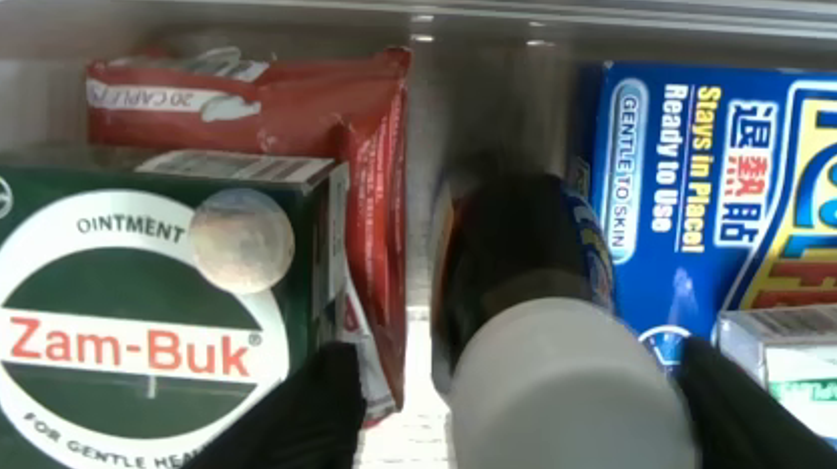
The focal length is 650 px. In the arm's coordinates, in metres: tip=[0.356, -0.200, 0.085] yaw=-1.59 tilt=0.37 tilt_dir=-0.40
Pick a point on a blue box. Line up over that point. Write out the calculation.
Blue box: at (787, 187)
Where the gripper would land: (494, 372)
Offset right in the picture ≈ 0.082 m
Offset up in the picture ≈ 0.016 m
Picture right, in the arm's axes = (cos(yaw), sin(yaw)) = (cos(-1.59), sin(-1.59)) = (-0.019, -1.000)
Picture up, in the arm's axes = (-sin(yaw), cos(yaw)) = (1.000, -0.019)
Move = offset right * picture right + offset up * picture up = 0.082 * (-0.019, -1.000) + 0.016 * (1.000, -0.019) = (0.014, -0.082) m
Target = tip + move = (0.356, -0.200) + (0.014, -0.082) = (0.370, -0.282) m
Length of the move = sqrt(0.014^2 + (-0.082)^2) = 0.083 m
Lined up before the move (within 0.02 m)? 0.083 >= 0.02, so no
